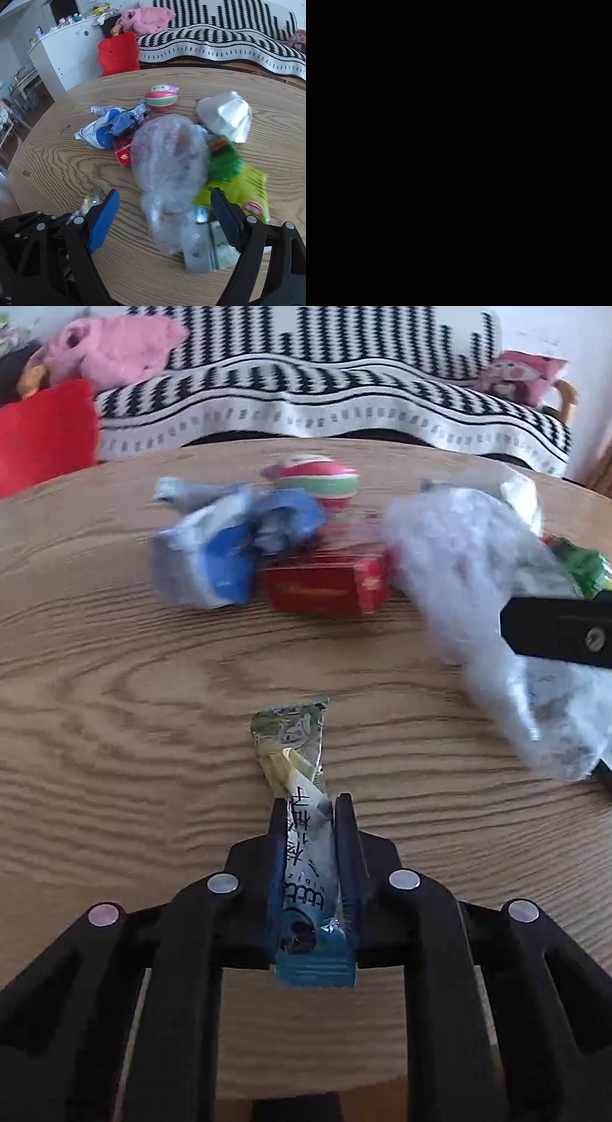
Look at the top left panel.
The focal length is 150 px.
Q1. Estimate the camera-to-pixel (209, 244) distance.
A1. 0.117 meters.

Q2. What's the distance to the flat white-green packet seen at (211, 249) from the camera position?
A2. I'd estimate 0.113 meters.

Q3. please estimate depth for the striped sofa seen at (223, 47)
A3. Its depth is about 0.618 meters.

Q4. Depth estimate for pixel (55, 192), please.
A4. Looks like 0.220 meters.

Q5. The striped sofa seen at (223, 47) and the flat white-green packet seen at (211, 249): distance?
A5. Estimated: 0.964 meters.

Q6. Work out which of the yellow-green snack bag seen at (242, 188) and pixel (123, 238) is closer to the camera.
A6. The closer one is the yellow-green snack bag seen at (242, 188).

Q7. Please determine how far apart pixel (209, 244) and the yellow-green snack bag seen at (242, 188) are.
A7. 0.066 meters

